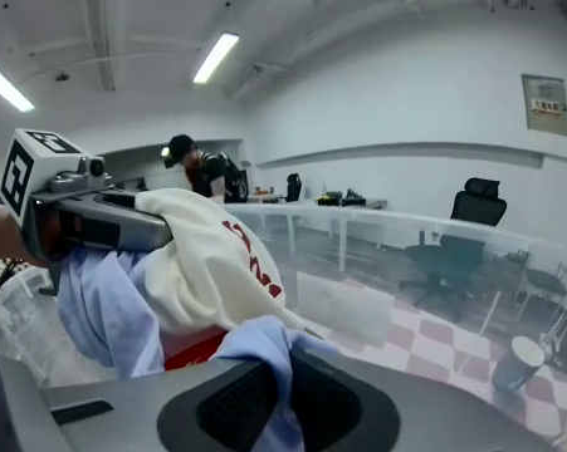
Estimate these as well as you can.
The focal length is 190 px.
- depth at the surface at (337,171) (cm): 293
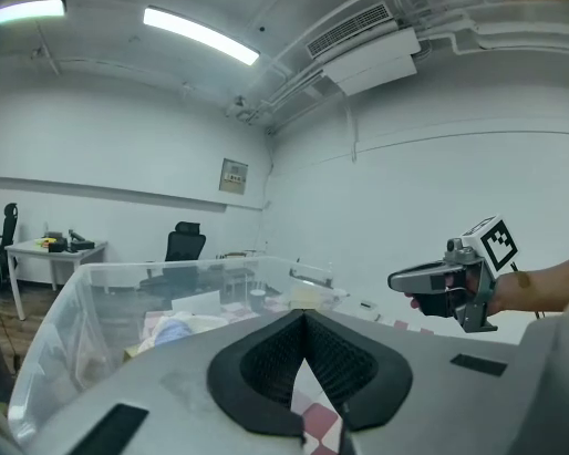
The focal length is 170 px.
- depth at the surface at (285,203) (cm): 277
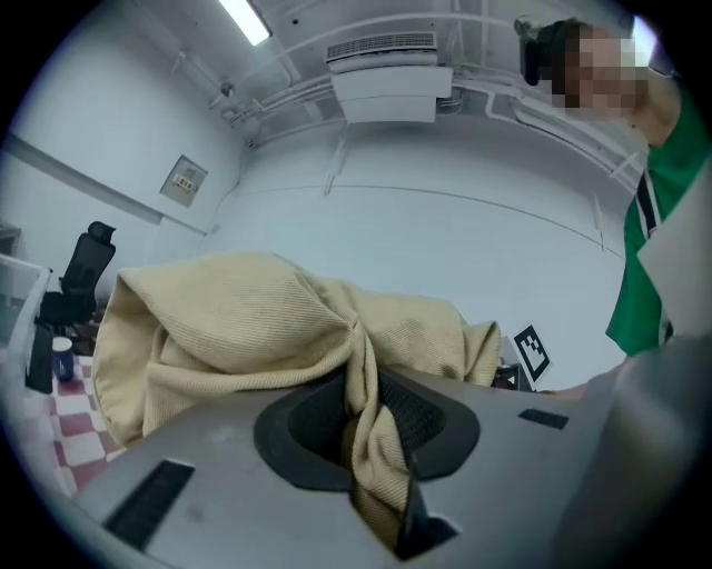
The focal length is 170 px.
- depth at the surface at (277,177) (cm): 173
